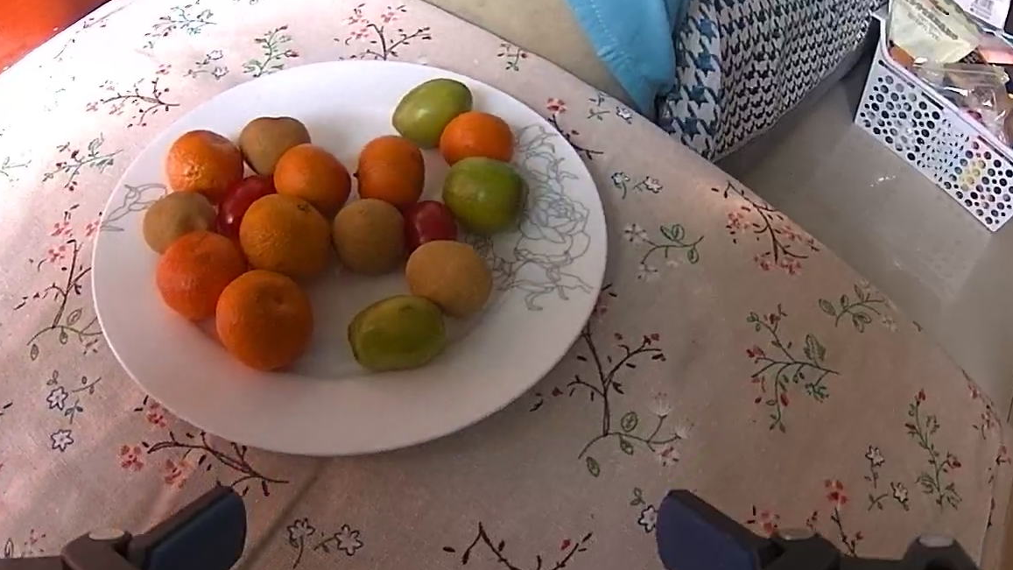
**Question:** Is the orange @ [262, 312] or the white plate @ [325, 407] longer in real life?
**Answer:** white plate

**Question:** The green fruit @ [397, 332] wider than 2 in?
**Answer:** no

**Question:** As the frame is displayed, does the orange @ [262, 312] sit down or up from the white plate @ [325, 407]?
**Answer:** up

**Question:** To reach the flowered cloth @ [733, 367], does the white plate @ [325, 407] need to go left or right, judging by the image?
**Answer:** right

